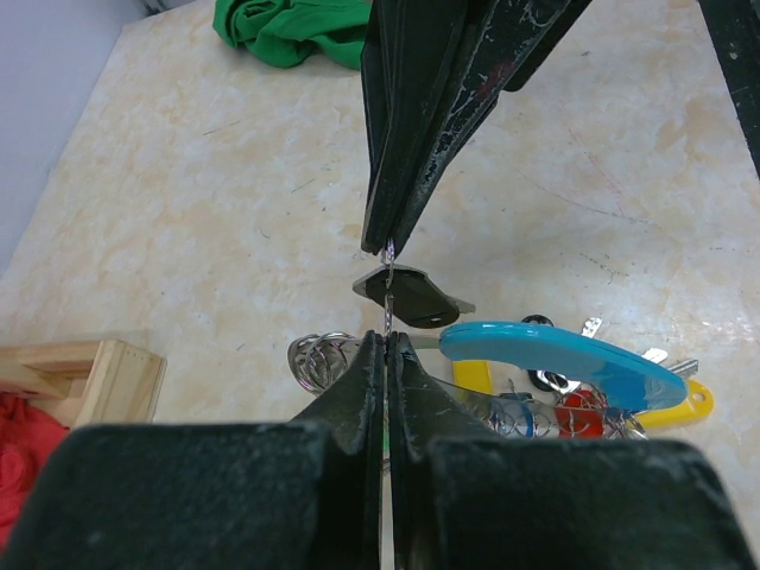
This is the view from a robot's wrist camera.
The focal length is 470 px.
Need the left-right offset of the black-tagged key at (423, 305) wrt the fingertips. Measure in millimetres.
Should be 12 millimetres right.
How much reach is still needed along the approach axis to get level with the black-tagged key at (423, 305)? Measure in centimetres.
1.8 centimetres from the fingertips.
